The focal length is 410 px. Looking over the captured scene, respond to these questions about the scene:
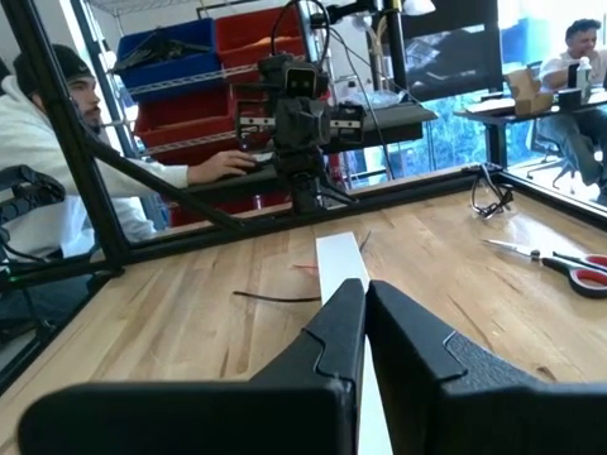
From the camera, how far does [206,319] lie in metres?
0.493

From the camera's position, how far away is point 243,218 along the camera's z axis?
787mm

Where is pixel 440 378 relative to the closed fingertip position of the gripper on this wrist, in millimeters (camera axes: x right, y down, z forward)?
(2, 3, -51)

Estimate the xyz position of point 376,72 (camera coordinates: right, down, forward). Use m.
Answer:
(0.270, -0.570, 1.495)

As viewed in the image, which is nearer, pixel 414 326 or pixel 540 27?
pixel 414 326

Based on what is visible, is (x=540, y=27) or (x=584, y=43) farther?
(x=540, y=27)

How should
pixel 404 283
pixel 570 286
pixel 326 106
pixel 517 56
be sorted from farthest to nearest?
pixel 517 56
pixel 326 106
pixel 404 283
pixel 570 286

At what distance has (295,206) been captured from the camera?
725 millimetres

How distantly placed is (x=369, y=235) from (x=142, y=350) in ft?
1.135

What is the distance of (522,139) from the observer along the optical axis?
2.812m

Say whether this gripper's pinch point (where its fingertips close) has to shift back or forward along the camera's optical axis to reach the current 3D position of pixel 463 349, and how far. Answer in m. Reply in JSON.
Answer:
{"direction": "back", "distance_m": 0.042}

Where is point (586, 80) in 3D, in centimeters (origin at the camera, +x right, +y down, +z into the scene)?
(143.0, -74.5, 196.8)

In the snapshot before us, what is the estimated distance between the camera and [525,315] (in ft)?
1.226

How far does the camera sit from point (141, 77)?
106.2 centimetres

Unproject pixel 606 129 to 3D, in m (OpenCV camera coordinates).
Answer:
(1.778, -0.575, 2.275)

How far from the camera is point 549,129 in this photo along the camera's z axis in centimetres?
251.8

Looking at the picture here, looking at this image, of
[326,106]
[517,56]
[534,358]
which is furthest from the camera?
[517,56]

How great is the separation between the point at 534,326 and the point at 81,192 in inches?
27.73

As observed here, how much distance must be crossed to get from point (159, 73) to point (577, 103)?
195.1 centimetres

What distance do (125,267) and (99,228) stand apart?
83mm

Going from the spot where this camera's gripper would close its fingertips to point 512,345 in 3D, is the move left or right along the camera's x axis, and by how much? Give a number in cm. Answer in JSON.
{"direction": "right", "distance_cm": 16.3}

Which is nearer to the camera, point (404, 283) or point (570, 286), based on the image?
point (570, 286)

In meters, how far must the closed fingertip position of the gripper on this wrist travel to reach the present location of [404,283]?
0.382

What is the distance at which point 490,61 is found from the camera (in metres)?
2.933

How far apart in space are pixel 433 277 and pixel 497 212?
0.677ft

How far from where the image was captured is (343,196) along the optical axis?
736mm
